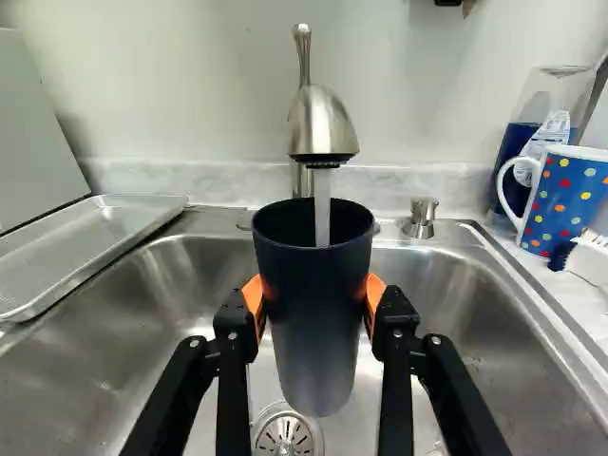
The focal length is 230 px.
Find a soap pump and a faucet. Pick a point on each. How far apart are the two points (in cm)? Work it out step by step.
Soap pump: pixel (419, 218), depth ~ 37.2 cm
Faucet: pixel (321, 124), depth ~ 15.0 cm
Difference in the image plane ~ 17.4 cm
Depth difference = 37.2 - 15.0 = 22.2 cm
Straight-line distance = sqrt(difference in the image plane**2 + depth difference**2) = sqrt(17.4**2 + 22.2**2) = 28.2 cm
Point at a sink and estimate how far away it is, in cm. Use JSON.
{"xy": [475, 309], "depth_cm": 32.1}
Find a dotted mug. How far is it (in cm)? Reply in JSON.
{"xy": [566, 196], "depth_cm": 27.8}
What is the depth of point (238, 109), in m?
0.43
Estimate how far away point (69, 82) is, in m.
0.43
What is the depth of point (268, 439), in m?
0.33
